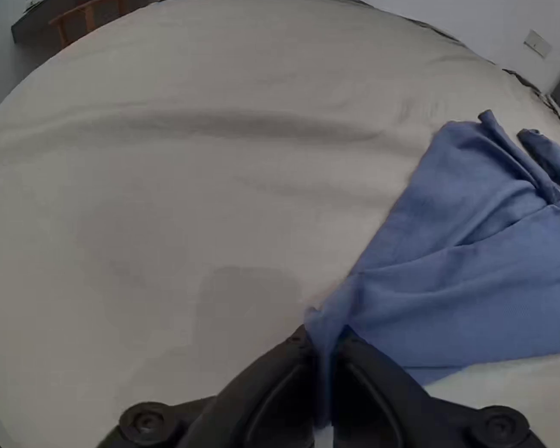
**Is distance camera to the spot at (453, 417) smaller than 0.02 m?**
no

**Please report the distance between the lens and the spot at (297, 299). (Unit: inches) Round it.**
Its depth is about 5 in.

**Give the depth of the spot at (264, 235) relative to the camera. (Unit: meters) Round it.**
0.14 m from the camera.

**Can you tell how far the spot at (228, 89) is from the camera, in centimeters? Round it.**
Its depth is about 22 cm.

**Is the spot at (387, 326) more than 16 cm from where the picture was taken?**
no

